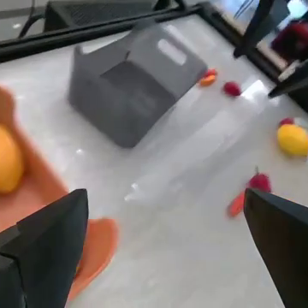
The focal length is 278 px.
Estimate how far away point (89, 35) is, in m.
0.487
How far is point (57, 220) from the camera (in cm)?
7.8
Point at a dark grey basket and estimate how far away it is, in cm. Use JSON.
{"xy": [130, 86], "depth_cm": 46.8}
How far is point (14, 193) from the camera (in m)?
0.290
